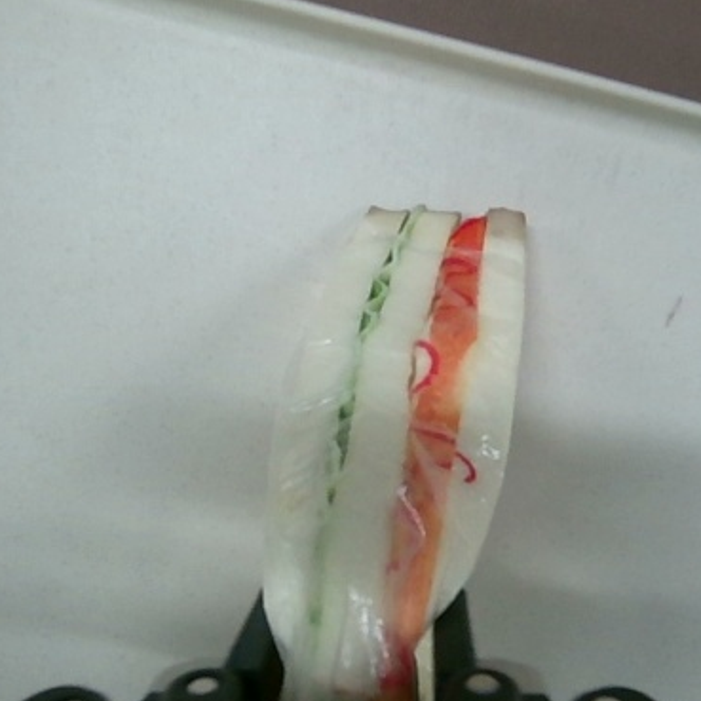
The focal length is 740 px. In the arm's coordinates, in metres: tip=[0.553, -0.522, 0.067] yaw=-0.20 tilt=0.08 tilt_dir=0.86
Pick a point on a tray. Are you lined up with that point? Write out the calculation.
Tray: pixel (88, 162)
Spot straight below the gripper: (366, 625)
Error right in the picture ≈ -0.079 m
Error up in the picture ≈ 0.114 m
Picture right, in the arm's axes = (cos(yaw), sin(yaw)) = (cos(-0.20), sin(-0.20)) = (0.980, -0.199)
Picture up, in the arm's axes = (-sin(yaw), cos(yaw)) = (0.199, 0.980)
Move = error right × picture right + error up × picture up = -0.079 × (0.980, -0.199) + 0.114 × (0.199, 0.980) = (-0.055, 0.127) m
Goal = tip + move = (0.553, -0.522) + (-0.055, 0.127) = (0.498, -0.395) m
Length of the move = √((-0.055)² + 0.127²) = 0.138 m
Lined up (within 0.02 m)? 0.138 ≥ 0.02, so no
